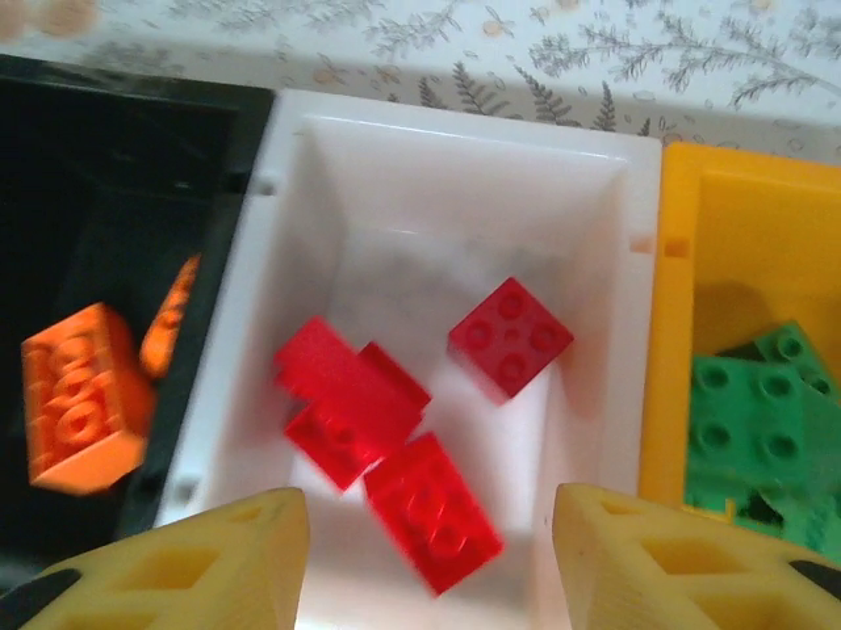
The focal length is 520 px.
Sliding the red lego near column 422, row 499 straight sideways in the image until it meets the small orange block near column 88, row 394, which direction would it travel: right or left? left
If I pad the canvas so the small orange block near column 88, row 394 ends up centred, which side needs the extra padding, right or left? left
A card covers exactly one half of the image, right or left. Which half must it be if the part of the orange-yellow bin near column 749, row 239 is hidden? right
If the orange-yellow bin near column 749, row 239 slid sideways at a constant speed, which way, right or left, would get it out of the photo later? left
